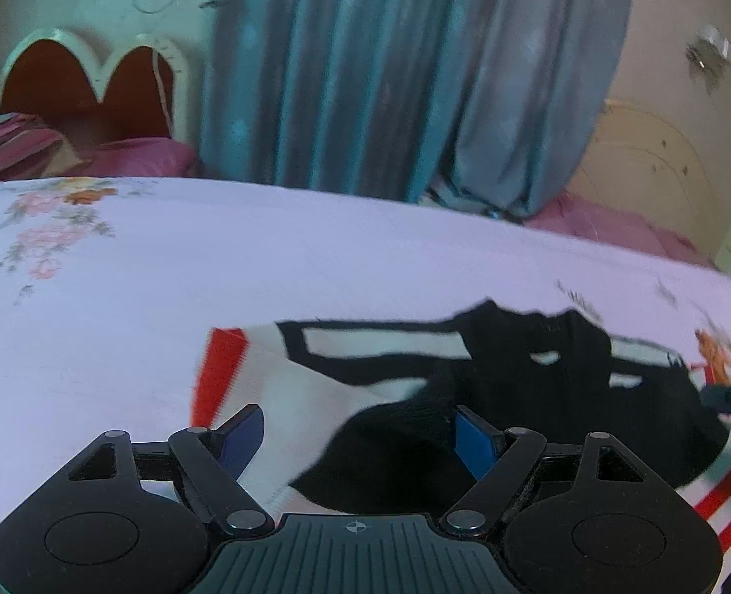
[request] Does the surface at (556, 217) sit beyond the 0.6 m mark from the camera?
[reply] yes
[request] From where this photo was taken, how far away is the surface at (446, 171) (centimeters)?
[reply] The depth is 132.6 cm.
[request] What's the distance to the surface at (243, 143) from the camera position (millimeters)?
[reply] That's 1234 mm.
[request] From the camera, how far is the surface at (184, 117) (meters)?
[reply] 1.163 m, roughly.
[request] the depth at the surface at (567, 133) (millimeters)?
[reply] Looks like 1211 mm.
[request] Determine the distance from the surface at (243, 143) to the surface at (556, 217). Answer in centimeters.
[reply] The distance is about 123.8 cm.
